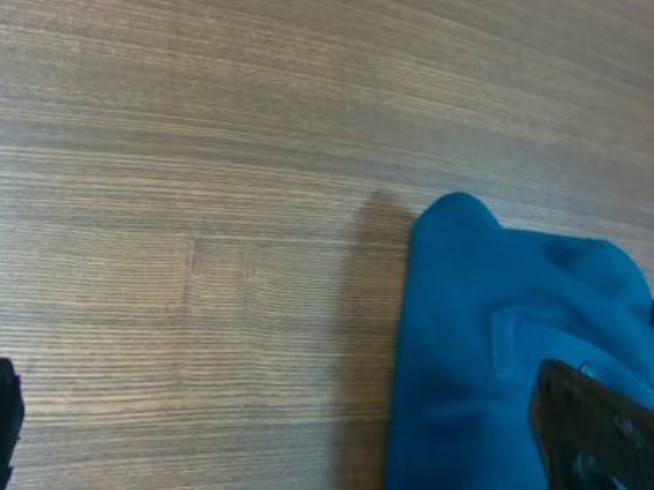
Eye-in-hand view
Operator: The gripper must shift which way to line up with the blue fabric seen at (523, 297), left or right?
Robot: Right
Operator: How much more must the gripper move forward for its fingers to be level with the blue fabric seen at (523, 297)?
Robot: Around 198 mm
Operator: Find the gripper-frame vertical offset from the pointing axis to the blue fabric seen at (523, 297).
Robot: 128 mm down
